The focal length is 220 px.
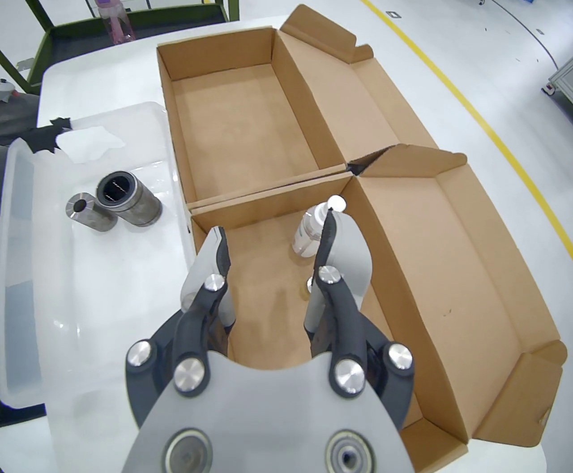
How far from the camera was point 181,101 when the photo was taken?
0.386 m

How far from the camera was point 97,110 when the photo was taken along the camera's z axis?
14.83 inches

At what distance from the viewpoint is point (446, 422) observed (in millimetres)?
213

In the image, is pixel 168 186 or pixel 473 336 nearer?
pixel 473 336

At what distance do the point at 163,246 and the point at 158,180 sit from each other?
0.361 feet

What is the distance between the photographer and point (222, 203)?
0.840ft

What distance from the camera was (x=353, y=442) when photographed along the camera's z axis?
0.045 m

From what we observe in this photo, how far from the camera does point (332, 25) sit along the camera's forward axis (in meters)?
0.400

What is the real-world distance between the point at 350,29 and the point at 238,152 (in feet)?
6.424

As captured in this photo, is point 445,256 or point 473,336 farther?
point 445,256

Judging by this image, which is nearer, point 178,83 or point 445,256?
point 445,256

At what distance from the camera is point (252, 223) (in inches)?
12.47

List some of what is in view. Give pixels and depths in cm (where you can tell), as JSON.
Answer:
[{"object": "black scrap", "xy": [44, 137]}, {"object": "larger bearing sleeve", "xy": [130, 199], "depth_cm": 25.0}, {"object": "clear plastic tray", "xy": [26, 232]}, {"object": "small white bottle", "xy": [306, 235], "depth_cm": 23.5}]

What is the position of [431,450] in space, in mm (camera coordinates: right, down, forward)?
(160, 236, 199)

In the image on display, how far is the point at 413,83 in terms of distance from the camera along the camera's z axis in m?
1.399

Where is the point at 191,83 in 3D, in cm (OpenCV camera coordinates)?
(-17.1, -27.7, 40.2)

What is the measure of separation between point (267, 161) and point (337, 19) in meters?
2.054

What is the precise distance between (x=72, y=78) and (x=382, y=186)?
2.070 feet
